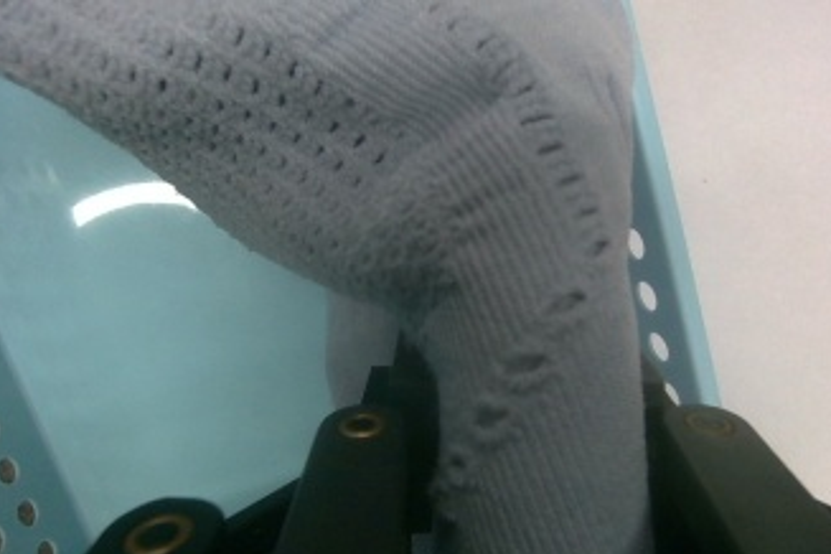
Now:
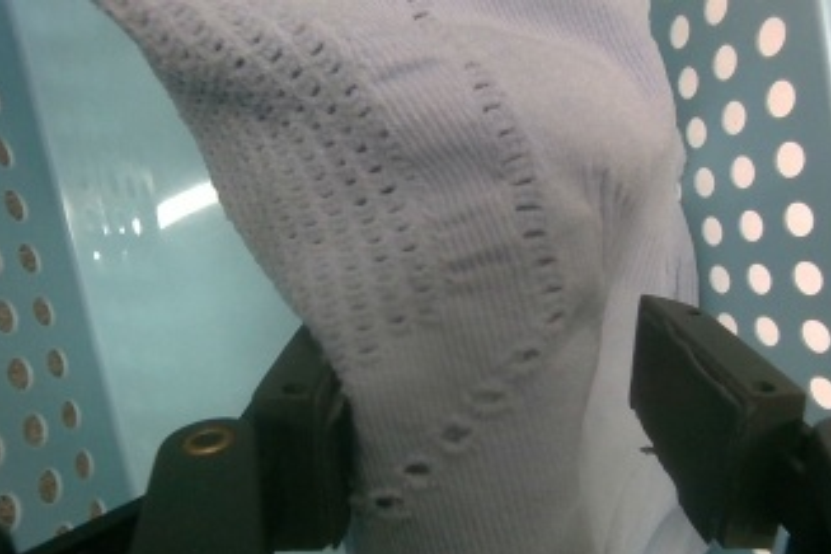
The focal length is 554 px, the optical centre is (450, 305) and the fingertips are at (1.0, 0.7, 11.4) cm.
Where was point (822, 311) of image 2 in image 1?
[658, 324]
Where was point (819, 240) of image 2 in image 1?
[648, 261]
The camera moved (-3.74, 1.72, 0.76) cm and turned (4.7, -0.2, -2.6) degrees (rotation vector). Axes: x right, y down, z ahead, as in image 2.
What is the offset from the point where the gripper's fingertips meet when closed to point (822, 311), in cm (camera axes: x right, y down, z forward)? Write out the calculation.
Same point in image 1: (658, 324)
Lens distortion: small
Without the rotation = (658, 324) rotated by (-4.7, 0.2, 2.6) degrees = (660, 379)
Shift in x = 660 − 822 = -162 px
Pixels from centre = 660 − 450 = 210 px
Depth = (focal length × move right − pixels from centre × move ahead) ÷ shift = (554 × (-3.74) − 210 × 0.76) ÷ (-162) = (-2071.96 − 159.6) ÷ (-162) = -2231.56 ÷ (-162) = 13.8 cm
Right of the camera = (x − centre x) × depth ÷ focal length = (822 − 450) × 13.8 ÷ 554 = 9.3 cm
Down from the camera = (y − centre y) × depth ÷ focal length = (311 − 305) × 13.8 ÷ 554 = 0.1 cm
Offset = (right, down, depth) − fingertips = (9.3, 0.1, 13.8) − (1.0, 0.7, 11.4) = (8.3, -0.6, 2.4) cm
Is that point where the fingertips would close? no
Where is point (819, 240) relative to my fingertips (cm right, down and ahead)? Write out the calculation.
Same point in image 1: (648, 261)
Lens distortion: small
Without the rotation = (648, 261) rotated by (-4.7, 0.2, 2.6) degrees = (650, 316)
Shift in x = 650 − 819 = -169 px
Pixels from centre = 650 − 450 = 200 px
Depth = (focal length × move right − pixels from centre × move ahead) ÷ shift = (554 × (-3.74) − 200 × 0.76) ÷ (-169) = (-2071.96 − 152) ÷ (-169) = -2223.96 ÷ (-169) = 13.2 cm
Right of the camera = (x − centre x) × depth ÷ focal length = (819 − 450) × 13.2 ÷ 554 = 8.8 cm
Down from the camera = (y − centre y) × depth ÷ focal length = (240 − 305) × 13.2 ÷ 554 = -1.5 cm
Offset = (right, down, depth) − fingertips = (8.8, -1.5, 13.2) − (1.0, 0.7, 11.4) = (7.8, -2.2, 1.8) cm
Is that point where the fingertips would close? no
